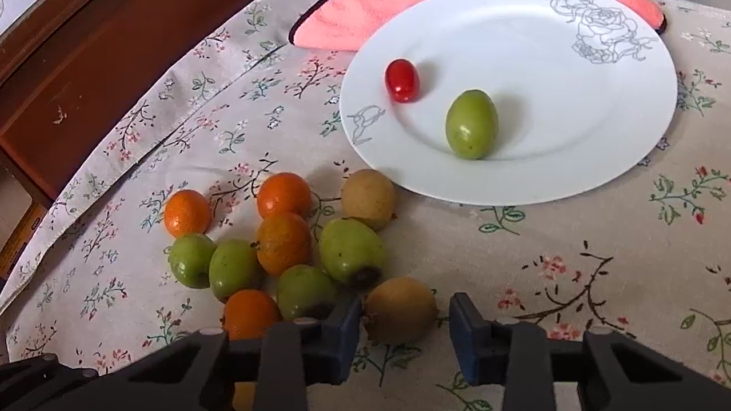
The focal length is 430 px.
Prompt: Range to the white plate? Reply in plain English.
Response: 7.9 inches.

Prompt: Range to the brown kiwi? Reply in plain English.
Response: 6.1 inches.

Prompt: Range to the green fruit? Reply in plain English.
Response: 7.8 inches.

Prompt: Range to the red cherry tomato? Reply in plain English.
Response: 9.5 inches.

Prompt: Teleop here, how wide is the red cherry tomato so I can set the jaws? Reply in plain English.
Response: Around 0.8 inches across.

